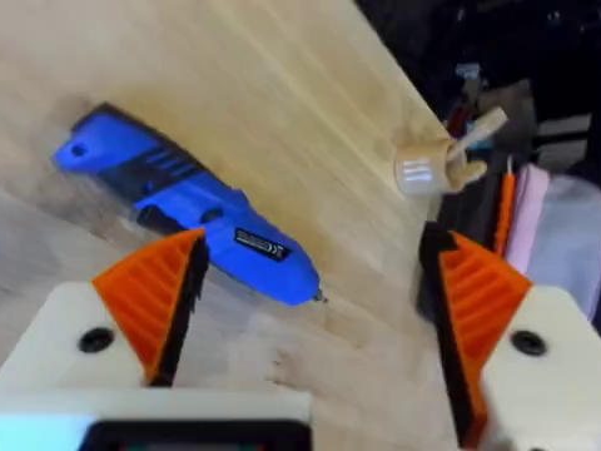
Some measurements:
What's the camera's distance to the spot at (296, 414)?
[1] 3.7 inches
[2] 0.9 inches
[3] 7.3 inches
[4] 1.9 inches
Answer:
1
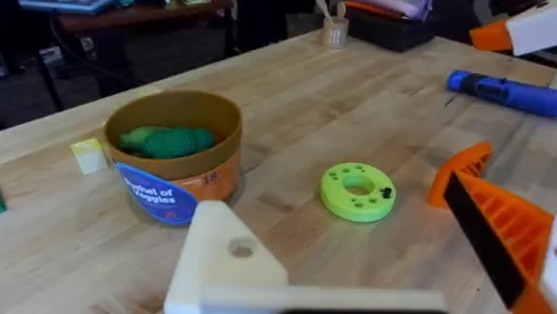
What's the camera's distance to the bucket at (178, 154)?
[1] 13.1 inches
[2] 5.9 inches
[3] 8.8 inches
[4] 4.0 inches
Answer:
1
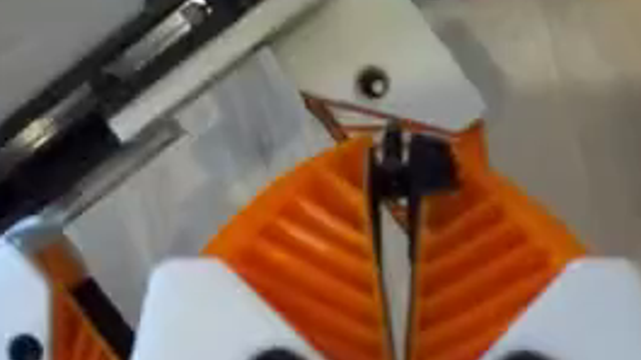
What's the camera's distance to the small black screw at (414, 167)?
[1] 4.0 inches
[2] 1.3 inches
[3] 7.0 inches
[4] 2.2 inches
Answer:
3
